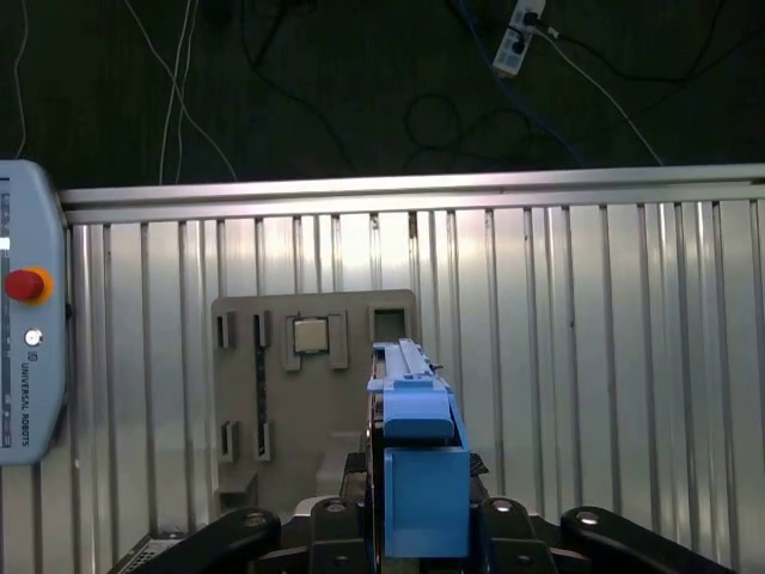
Input: Set the gripper width for the small square silver chip at <311, 335>: how wide is it? No need to be exact.
Output: around 3 cm
Input: The small square silver chip at <311, 335> and the blue rail at <418, 460>: which one is nearer to the camera?
Output: the blue rail
Input: Between the red button at <25, 284> and the grey tray at <245, 360>, how far is it? No need to be exact.
Output: around 21 cm
